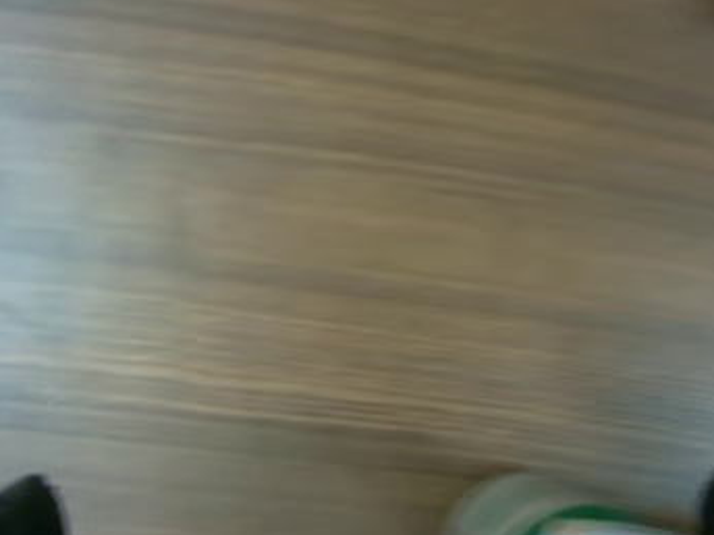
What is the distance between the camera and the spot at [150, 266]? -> Relative to the camera, the spot at [150, 266] sits at a depth of 27.1 cm.
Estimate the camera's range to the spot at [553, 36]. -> From the lens, the spot at [553, 36] is about 30.0 cm away.
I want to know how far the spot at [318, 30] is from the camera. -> The spot at [318, 30] appears at a camera distance of 29.1 cm.
